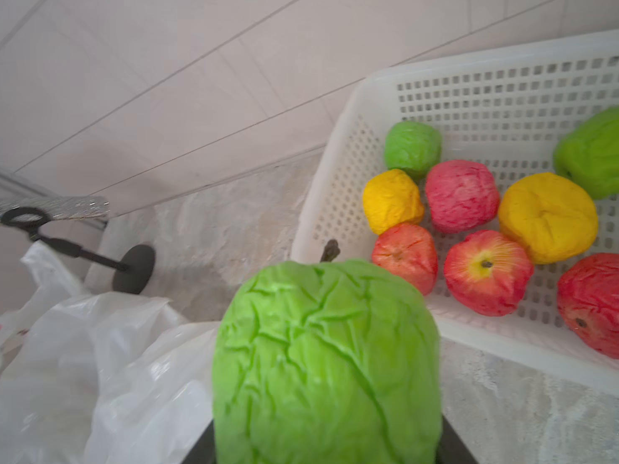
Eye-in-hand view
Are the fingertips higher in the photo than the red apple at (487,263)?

No.

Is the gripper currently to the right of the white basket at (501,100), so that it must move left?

No.

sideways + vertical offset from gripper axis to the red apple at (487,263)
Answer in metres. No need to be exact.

Go 0.14 metres to the right and 0.05 metres down.

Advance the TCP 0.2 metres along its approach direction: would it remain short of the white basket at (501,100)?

Yes.

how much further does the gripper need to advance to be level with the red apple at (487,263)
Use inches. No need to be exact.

Estimated 6 inches.

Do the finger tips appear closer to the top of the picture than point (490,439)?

Yes.

